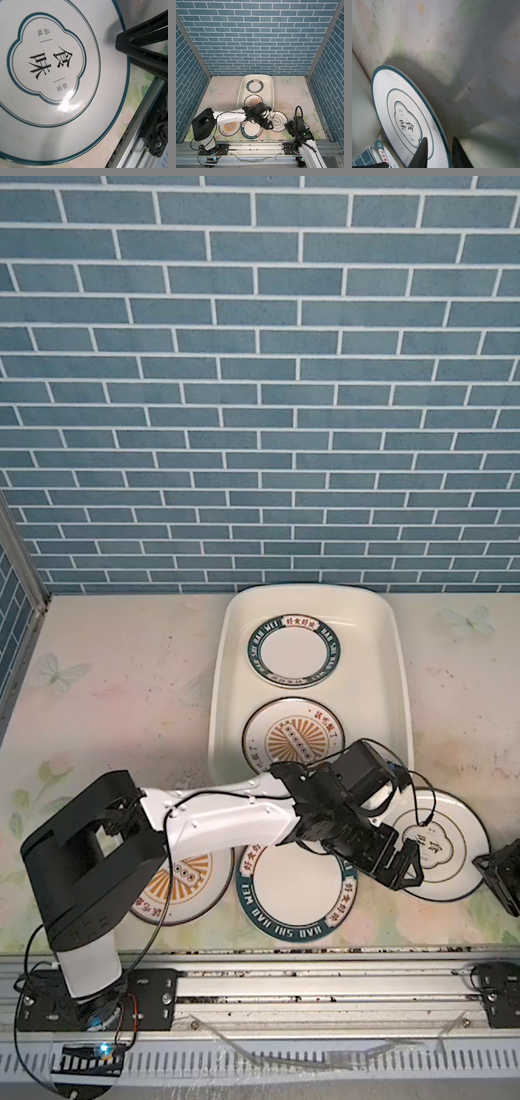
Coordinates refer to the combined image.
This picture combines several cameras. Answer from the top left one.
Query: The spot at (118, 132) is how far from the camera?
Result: Looks like 8.1 inches.
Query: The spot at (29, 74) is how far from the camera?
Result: Looks like 5.1 inches.
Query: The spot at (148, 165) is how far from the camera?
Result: Looks like 9.4 inches.
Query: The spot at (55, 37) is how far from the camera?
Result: Looks like 5.7 inches.
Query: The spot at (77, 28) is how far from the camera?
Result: Looks like 6.3 inches.
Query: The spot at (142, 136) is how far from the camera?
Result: Looks like 9.1 inches.
